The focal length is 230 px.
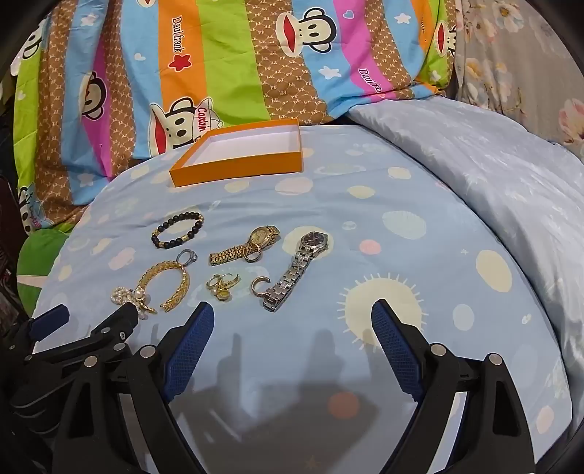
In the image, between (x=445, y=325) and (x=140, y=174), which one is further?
(x=140, y=174)

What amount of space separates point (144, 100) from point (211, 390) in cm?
68.2

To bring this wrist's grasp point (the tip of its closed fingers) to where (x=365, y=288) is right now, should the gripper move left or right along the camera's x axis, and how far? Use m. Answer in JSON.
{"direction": "right", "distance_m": 0.056}

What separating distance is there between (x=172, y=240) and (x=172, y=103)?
0.482m

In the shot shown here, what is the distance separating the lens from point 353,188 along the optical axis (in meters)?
0.271

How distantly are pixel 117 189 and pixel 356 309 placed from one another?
19.75 inches

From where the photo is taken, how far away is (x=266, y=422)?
10.9 centimetres

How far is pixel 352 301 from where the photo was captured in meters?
0.164

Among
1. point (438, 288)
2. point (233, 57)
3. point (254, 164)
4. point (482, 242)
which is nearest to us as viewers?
point (438, 288)

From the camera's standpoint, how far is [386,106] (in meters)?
0.463

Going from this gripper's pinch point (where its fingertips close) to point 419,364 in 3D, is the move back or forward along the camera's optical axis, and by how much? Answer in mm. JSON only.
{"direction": "back", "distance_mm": 66}

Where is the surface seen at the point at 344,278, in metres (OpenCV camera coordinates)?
(0.042, 0.027, 0.179)

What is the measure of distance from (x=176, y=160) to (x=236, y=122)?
200mm

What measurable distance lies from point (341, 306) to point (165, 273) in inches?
6.66

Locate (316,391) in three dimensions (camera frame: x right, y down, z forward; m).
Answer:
(0.015, 0.093, 0.122)

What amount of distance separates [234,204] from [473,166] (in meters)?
0.358

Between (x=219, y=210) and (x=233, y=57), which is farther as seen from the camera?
(x=233, y=57)

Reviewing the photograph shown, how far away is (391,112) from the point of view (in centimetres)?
42.9

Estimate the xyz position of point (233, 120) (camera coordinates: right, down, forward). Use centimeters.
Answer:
(-15.5, -32.6, 51.2)

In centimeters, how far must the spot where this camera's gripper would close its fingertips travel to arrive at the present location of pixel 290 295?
4.4

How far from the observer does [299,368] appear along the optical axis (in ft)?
0.439

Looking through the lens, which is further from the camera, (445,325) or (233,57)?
(233,57)

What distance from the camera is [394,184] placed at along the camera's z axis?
272 mm

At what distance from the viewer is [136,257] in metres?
0.220

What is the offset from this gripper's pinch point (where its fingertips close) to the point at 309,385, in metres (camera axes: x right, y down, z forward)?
(0.009, 0.054, -0.004)

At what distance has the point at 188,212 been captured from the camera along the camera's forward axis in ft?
0.861

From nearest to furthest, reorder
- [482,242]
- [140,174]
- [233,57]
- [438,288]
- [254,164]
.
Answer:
[438,288], [482,242], [254,164], [140,174], [233,57]
